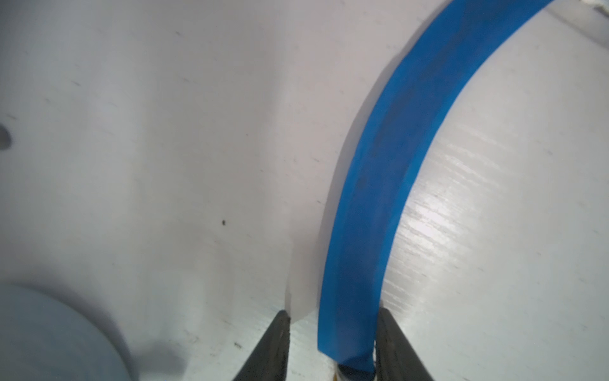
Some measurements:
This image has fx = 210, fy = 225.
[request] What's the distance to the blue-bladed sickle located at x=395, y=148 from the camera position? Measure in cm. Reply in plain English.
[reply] It's roughly 7.3 centimetres from the lens.
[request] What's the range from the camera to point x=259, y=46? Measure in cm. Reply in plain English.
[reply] Depth: 7.0 centimetres.
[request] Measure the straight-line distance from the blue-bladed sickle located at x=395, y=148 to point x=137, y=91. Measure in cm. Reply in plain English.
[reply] 9.1 centimetres
